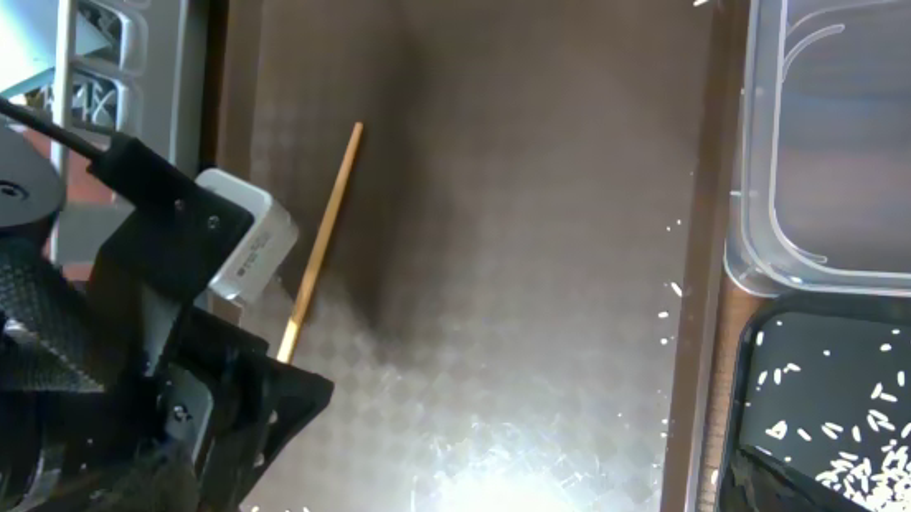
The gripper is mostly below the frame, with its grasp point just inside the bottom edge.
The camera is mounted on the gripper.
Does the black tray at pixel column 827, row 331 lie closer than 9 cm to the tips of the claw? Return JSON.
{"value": false}
